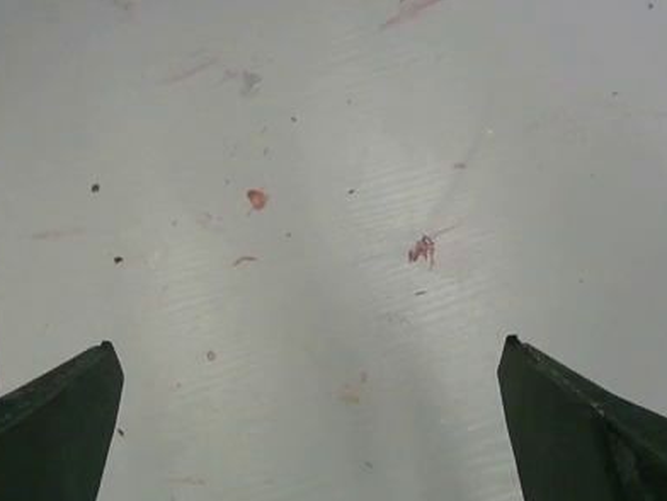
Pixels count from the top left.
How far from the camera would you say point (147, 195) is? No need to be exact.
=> 37cm
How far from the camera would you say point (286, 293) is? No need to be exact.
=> 34cm
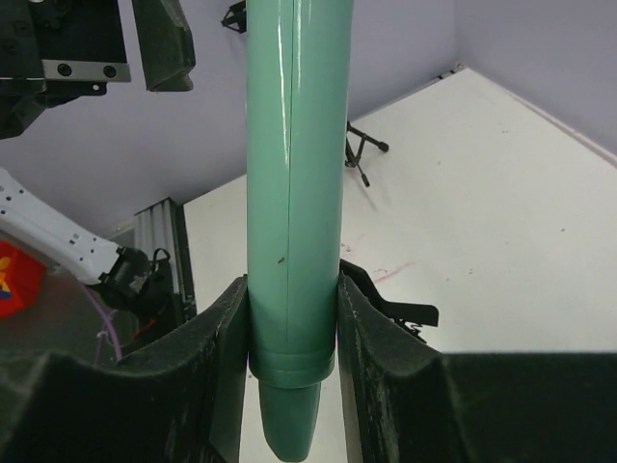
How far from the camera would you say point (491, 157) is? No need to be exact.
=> 66cm
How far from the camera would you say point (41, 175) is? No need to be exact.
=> 75cm
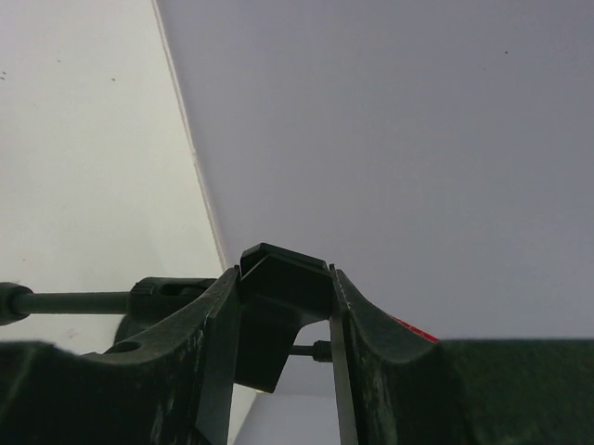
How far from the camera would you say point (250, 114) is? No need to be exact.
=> 60cm
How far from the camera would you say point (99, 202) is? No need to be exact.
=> 43cm
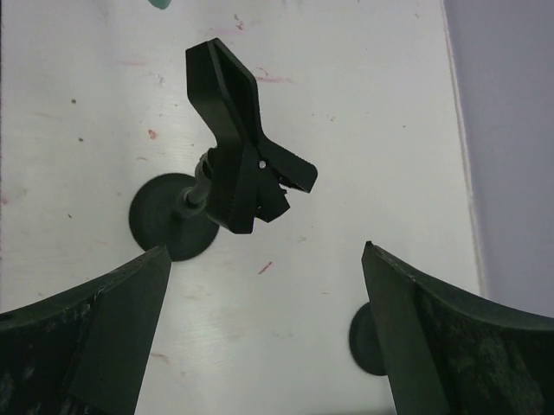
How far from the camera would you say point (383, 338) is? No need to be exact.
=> 12cm
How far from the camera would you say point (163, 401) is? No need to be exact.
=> 40cm
